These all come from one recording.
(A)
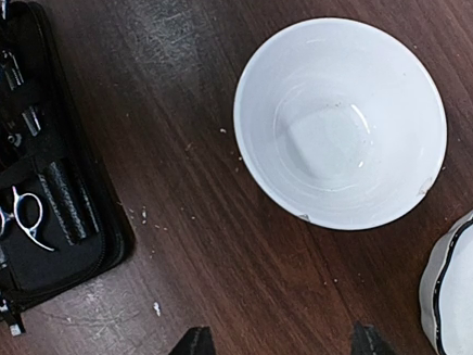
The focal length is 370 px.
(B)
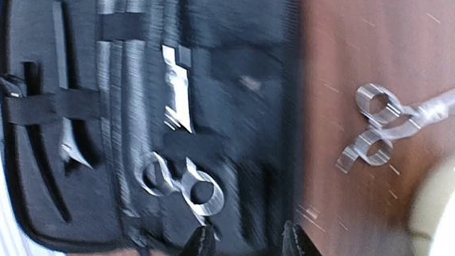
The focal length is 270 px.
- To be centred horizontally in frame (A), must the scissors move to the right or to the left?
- right
